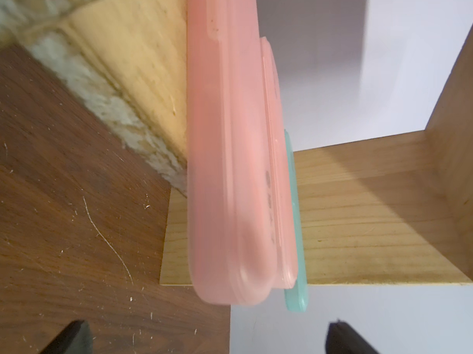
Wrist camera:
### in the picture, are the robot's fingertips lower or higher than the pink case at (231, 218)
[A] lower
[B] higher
A

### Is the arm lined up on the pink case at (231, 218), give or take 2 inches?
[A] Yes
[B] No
A

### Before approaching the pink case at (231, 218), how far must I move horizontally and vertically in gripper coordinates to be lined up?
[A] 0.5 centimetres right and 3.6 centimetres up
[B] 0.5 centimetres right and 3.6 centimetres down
A

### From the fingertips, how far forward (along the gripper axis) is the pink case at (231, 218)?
1.3 centimetres

